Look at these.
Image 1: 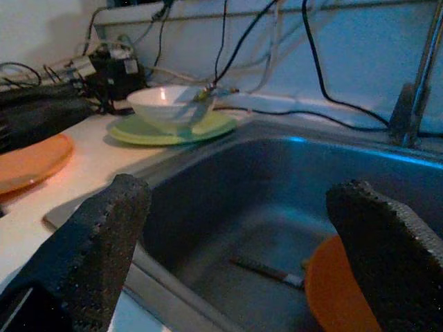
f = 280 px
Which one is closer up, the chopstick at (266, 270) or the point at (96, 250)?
point at (96, 250)
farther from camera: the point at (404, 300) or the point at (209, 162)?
point at (209, 162)
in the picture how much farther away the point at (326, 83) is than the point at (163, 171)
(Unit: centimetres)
13.3
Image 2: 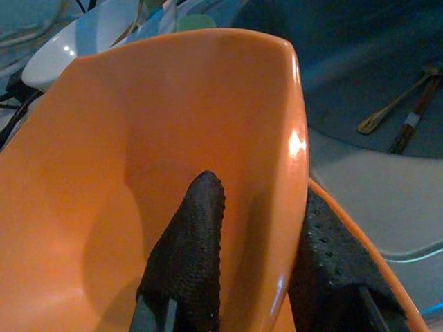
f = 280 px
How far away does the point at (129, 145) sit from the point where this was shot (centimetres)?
17.3
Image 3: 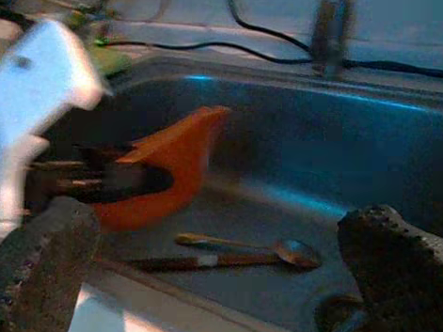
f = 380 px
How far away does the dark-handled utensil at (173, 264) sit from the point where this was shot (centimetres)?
46.1
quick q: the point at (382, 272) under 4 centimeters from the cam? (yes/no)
No
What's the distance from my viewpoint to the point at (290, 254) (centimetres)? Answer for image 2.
6.5
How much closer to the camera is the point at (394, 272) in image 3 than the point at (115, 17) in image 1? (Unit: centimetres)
76.1
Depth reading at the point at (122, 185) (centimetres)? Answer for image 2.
17.9
